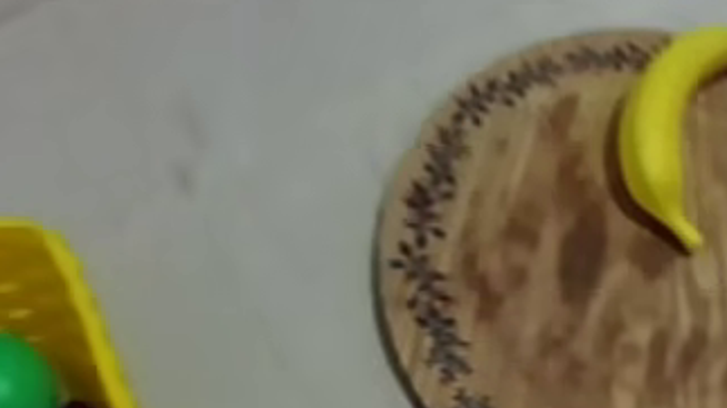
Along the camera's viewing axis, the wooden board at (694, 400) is 39 cm out.
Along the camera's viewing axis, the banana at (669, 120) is 46 cm out.
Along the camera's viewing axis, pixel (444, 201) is 46 cm out.
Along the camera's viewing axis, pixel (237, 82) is 55 cm out.
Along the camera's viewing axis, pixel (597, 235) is 44 cm out.
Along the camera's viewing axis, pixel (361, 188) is 49 cm out.
